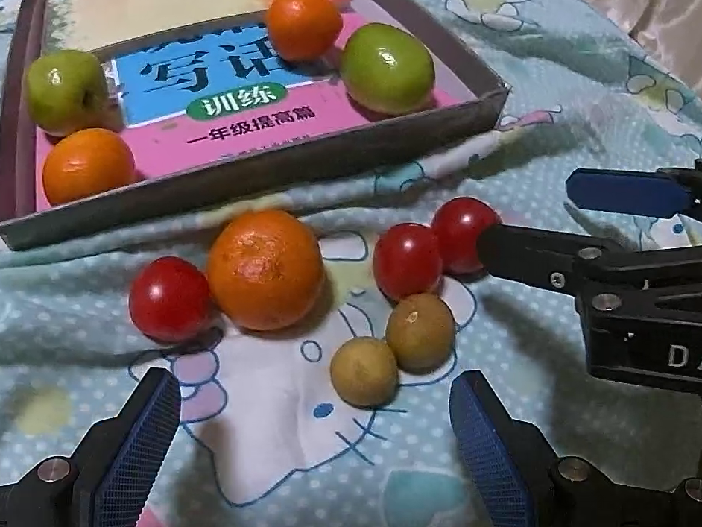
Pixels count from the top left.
Operator: Cropping away the half of the image with the part of the shallow box at (169, 10), which half would be kept, left or right?
Robot: right
Operator: Which way should the wrist shift in the image, right or left, to go from hovering above the green fruit at (388, 74) to hovering above the orange at (264, 272)?
Robot: left
Operator: Sweeping your gaze down the frame from its upper edge, which would you notice first, the green fruit at (388, 74) or the orange at (264, 272)?
Robot: the green fruit
Operator: To crop this photo so the green fruit at (388, 74) stays in but the orange at (264, 272) is cut off, which side should I trim from, left or right?
Robot: left
